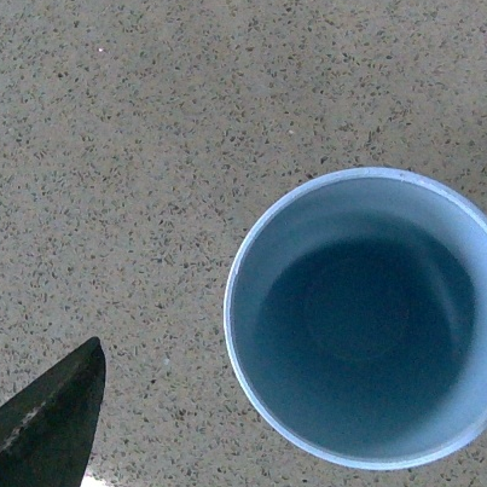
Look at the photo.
How much lateral travel brings the tool tip in line with the blue cup?
a) right: 1.9 inches
b) left: 1.9 inches
Answer: a)
distance camera the blue cup
a) 8.8 inches
b) 4.6 inches
c) 32.6 inches
d) 17.0 inches
Answer: a)
